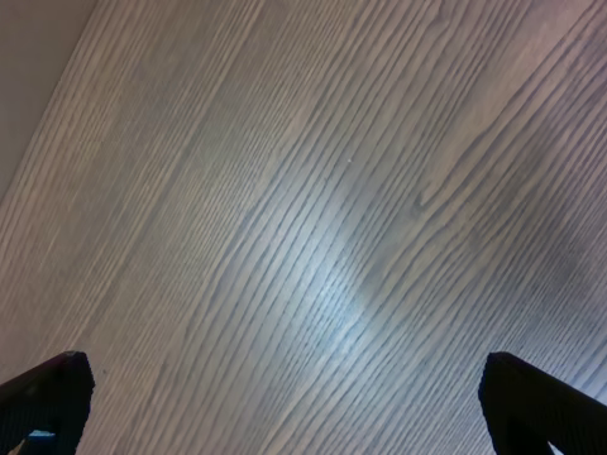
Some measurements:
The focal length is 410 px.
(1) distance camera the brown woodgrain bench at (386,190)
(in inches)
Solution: about 13.4 in
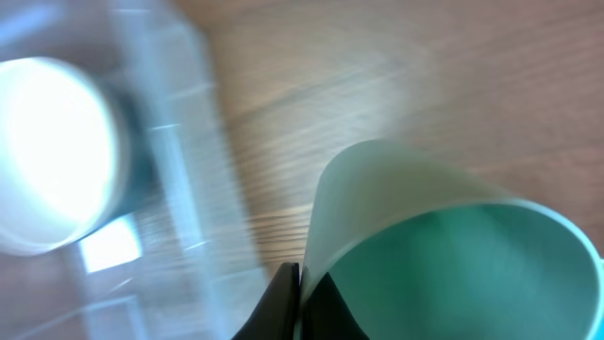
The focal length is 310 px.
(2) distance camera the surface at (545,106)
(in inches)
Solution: about 10.2 in
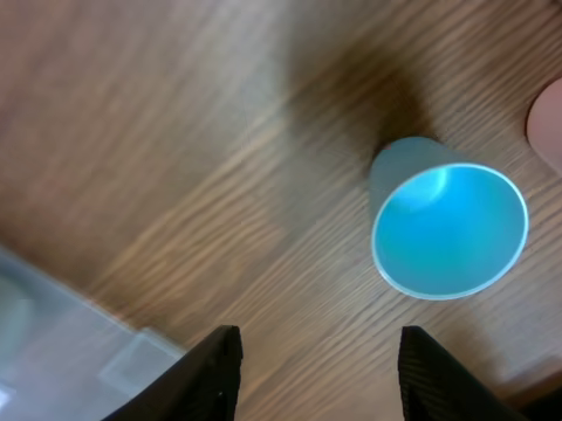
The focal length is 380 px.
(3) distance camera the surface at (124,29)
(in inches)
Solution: about 9.0 in
